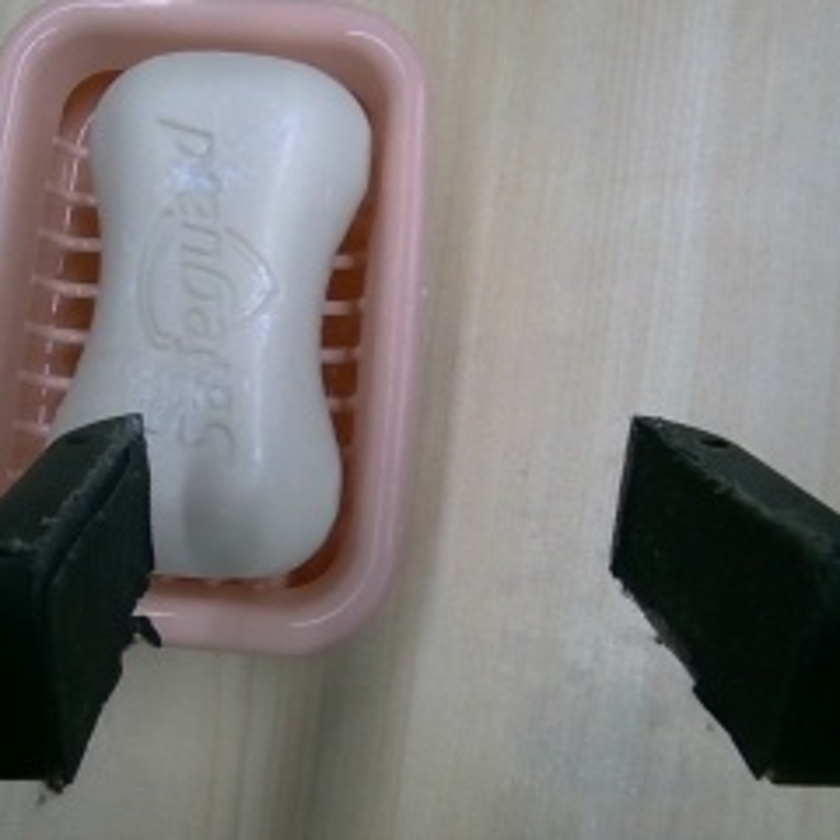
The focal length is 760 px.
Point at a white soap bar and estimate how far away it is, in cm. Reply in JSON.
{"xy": [229, 131], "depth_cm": 12.8}
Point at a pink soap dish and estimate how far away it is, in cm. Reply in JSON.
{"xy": [26, 281], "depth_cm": 15.0}
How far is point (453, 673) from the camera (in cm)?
15.9
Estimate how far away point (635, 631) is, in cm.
15.9
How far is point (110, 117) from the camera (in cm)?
13.3
